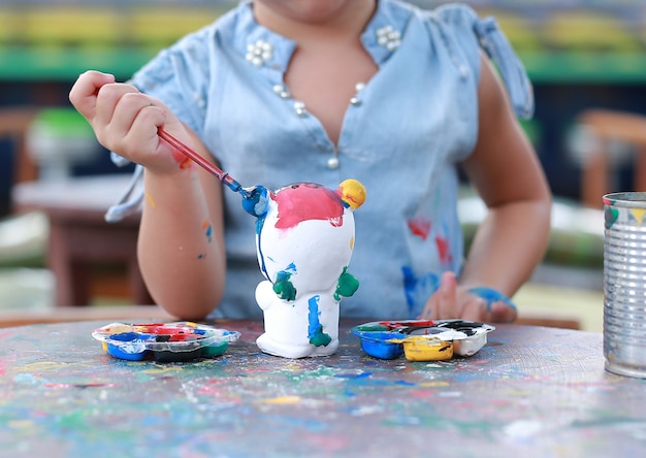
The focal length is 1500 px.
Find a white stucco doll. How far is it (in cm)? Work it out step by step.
Position in the image: (304, 266)
Opposite edges: (294, 357), (313, 184)
Apparent span = √((313 − 294)² + (357 − 184)²) = 174 px
True span ≈ 11.4 cm
Depth = focal length × true span / apparent span = 1500 × 11.4 / 174 = 98.3 cm
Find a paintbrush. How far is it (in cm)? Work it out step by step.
Position in the image: (219, 173)
Opposite edges: (158, 129), (261, 211)
Apparent span = √((261 − 158)² + (211 − 129)²) = 132 px
True span ≈ 8.7 cm
Depth = focal length × true span / apparent span = 1500 × 8.7 / 132 = 98.9 cm
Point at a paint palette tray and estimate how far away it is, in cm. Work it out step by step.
Position in the image: (164, 340)
Opposite edges: (92, 335), (236, 339)
Apparent span = √((236 − 92)² + (339 − 335)²) = 144 px
True span ≈ 9.5 cm
Depth = focal length × true span / apparent span = 1500 × 9.5 / 144 = 99.0 cm
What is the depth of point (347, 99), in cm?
127.5
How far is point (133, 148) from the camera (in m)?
1.01
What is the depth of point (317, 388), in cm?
91.1
